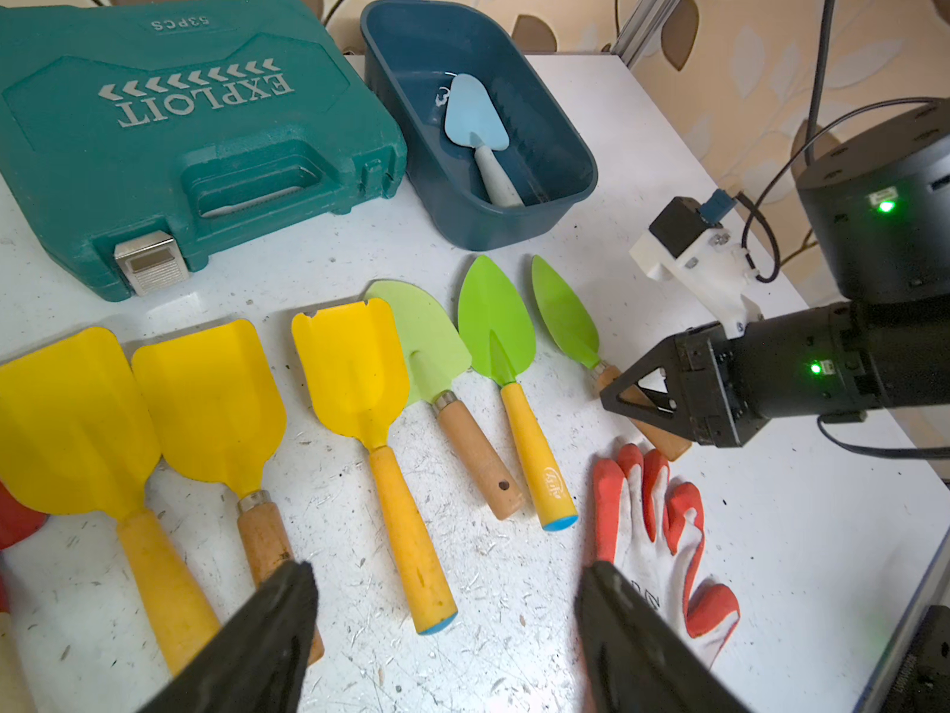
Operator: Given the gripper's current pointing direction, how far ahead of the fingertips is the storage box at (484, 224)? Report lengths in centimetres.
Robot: 29.2cm from the fingertips.
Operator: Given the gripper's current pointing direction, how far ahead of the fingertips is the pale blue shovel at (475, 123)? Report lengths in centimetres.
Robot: 43.1cm from the fingertips.
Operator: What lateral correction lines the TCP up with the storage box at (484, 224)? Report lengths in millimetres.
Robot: It's 32mm right.
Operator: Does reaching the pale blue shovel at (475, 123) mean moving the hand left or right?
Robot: I'm going with right.
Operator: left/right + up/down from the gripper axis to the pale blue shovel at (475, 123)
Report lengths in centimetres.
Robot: You'd move 3.0cm right and 10.4cm up.
